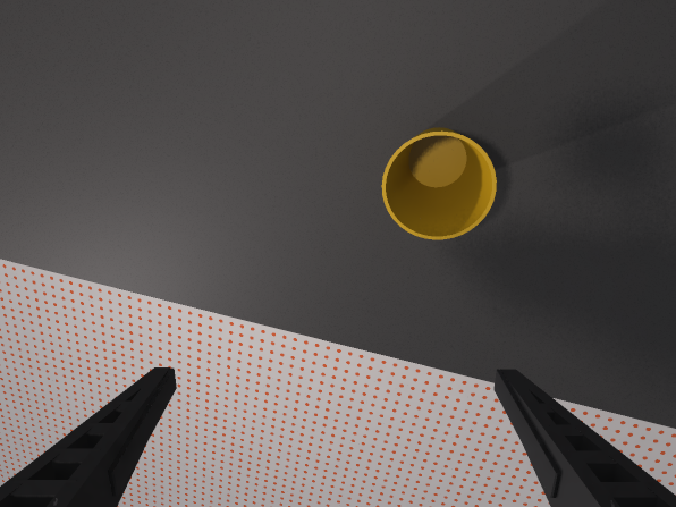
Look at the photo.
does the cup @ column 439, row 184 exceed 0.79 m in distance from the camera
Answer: No.
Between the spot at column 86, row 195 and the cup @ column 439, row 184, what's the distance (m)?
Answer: 0.414 m or so.
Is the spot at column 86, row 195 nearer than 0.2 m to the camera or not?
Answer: No.
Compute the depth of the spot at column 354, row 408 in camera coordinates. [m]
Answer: Maybe 1.770 m.
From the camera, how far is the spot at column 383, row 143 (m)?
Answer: Roughly 0.454 m from the viewpoint.
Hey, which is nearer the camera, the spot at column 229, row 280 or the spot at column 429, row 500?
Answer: The spot at column 229, row 280 is closest.
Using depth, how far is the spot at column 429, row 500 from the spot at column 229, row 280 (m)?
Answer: 1.737 m or so.
